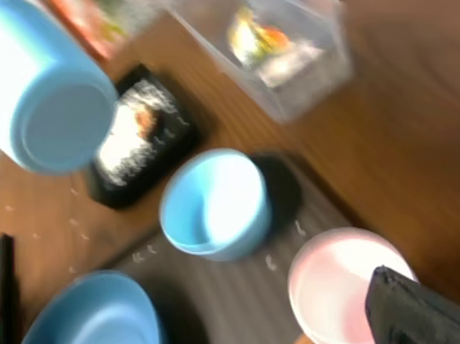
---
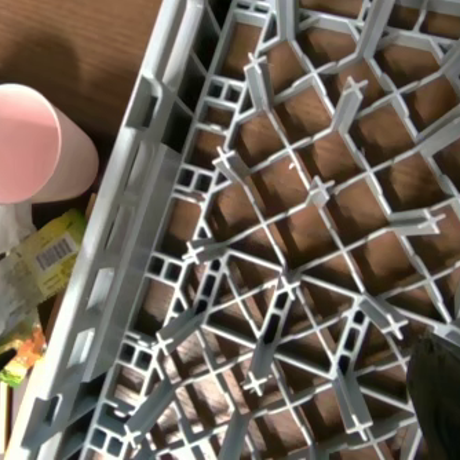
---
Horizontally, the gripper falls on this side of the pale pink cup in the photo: right
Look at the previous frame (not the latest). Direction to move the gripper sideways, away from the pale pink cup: left.
